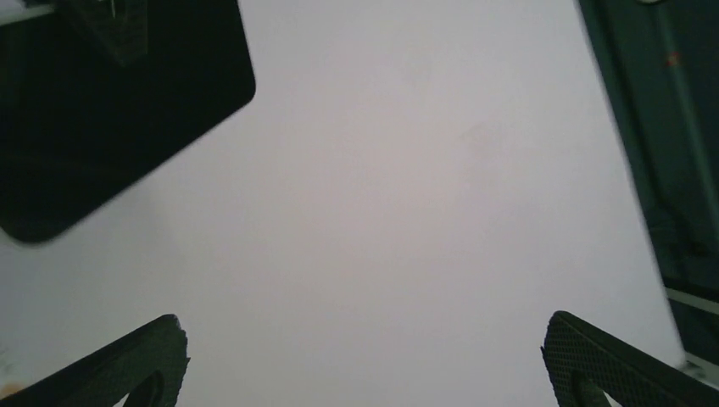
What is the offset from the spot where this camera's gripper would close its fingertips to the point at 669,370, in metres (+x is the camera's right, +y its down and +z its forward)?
(0.052, -0.005, -0.032)

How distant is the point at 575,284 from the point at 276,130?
56.0cm

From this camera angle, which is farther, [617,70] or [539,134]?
[617,70]

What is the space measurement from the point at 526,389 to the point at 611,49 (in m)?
2.174

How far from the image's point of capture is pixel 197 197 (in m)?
0.494

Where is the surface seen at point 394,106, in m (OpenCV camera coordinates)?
(0.049, -0.146, 0.530)

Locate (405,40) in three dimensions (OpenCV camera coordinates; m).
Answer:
(0.065, -0.241, 0.526)

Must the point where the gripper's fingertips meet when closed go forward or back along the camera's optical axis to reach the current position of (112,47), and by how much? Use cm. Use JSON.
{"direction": "forward", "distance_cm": 4.0}

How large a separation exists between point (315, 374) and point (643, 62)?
2378 mm

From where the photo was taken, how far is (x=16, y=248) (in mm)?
457

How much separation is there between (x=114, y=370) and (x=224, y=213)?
1.496 ft

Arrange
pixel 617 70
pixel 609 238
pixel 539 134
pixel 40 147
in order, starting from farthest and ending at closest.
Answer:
pixel 617 70
pixel 609 238
pixel 539 134
pixel 40 147

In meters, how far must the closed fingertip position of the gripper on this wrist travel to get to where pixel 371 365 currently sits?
0.518

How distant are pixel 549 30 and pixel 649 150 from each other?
2.093 meters

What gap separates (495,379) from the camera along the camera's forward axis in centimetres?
61.4

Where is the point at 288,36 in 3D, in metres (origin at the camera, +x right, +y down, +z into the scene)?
(-0.098, -0.231, 0.492)

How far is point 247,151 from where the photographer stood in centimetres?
49.9

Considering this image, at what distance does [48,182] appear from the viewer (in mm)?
134

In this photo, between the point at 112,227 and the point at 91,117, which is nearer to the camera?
the point at 91,117

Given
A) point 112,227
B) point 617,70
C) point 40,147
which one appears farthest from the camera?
point 617,70

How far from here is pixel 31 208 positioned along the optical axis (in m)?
0.128

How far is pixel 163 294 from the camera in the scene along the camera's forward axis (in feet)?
1.632

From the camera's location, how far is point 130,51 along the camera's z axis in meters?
0.143

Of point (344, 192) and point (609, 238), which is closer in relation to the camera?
point (344, 192)

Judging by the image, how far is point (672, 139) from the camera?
201.2 cm

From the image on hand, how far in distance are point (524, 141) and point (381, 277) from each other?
1.030ft

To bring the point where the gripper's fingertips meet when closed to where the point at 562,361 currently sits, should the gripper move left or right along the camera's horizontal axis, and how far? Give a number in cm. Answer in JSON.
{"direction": "right", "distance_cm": 4.6}
